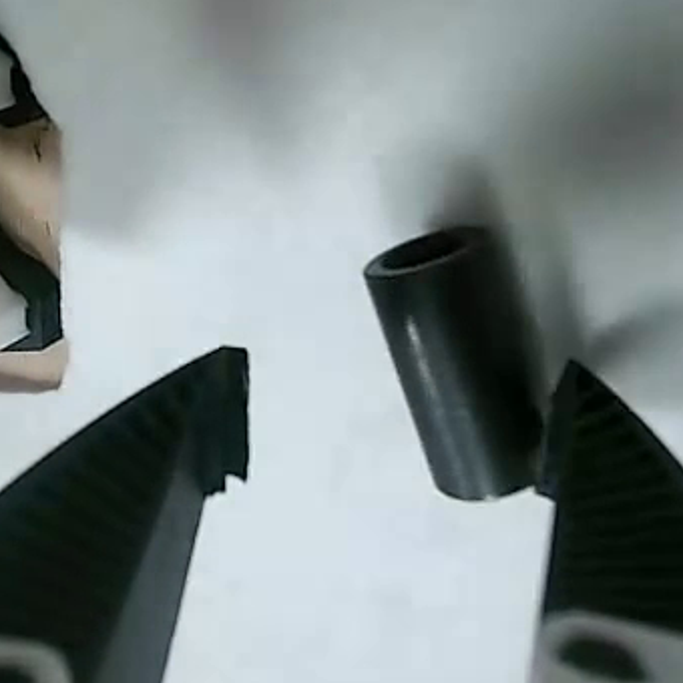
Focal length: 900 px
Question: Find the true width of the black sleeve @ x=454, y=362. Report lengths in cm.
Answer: 2.0 cm

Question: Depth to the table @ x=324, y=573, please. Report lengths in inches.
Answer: 7.0 in

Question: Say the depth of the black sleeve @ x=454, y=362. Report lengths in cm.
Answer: 12.8 cm

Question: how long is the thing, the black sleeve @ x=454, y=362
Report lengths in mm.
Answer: 39 mm

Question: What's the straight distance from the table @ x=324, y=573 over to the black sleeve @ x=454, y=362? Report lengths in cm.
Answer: 7.1 cm

